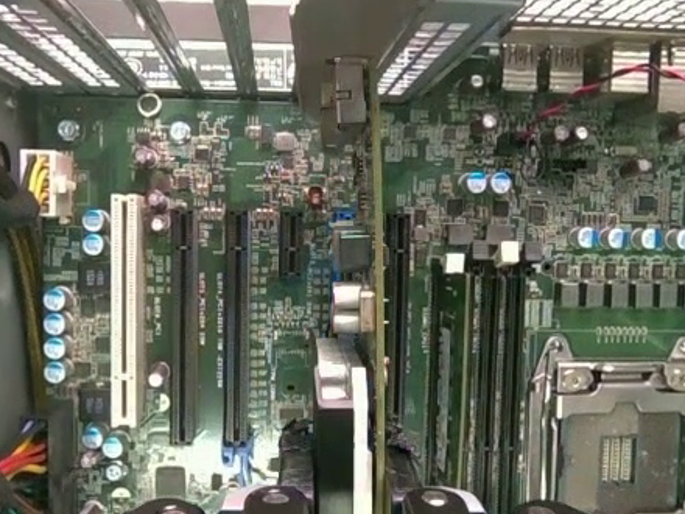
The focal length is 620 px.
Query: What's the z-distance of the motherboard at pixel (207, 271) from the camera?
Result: About 23.6 cm.
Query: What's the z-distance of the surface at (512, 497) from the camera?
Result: About 25.2 cm.
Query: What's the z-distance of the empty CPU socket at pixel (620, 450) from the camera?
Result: About 25.6 cm.
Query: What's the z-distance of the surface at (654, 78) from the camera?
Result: About 22.3 cm.
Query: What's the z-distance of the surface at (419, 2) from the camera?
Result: About 13.6 cm.
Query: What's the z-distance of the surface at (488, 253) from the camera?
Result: About 23.6 cm.
